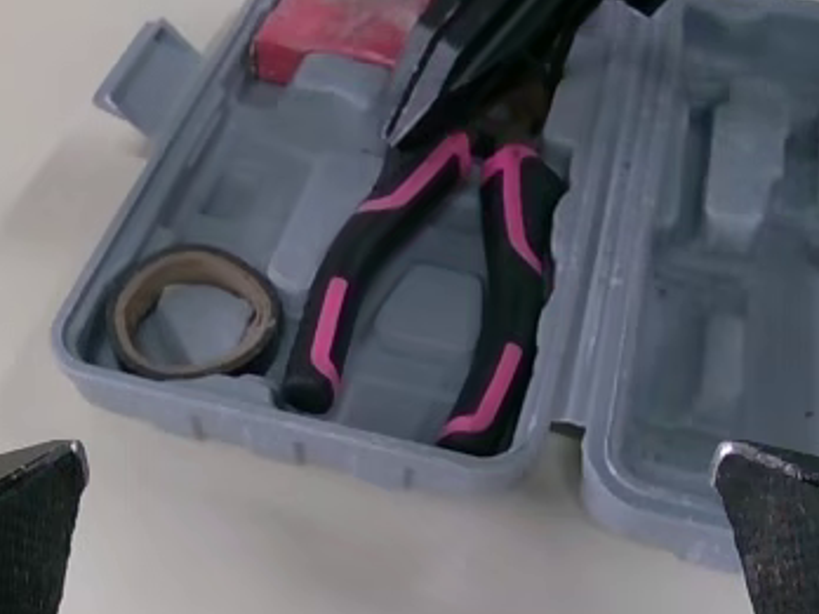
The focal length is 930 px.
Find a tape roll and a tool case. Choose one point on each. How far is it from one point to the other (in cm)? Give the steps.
Tape roll: pixel (208, 267), depth ~ 24.3 cm
Tool case: pixel (704, 321), depth ~ 23.5 cm
Offset across the image ~ 12.8 cm
Depth offset = 24.3 - 23.5 = 0.8 cm
Total distance = sqrt(offset across the image**2 + depth offset**2) = sqrt(12.8**2 + 0.8**2) = 12.8 cm
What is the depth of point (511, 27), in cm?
23.3
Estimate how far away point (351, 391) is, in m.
0.228
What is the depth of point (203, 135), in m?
0.274
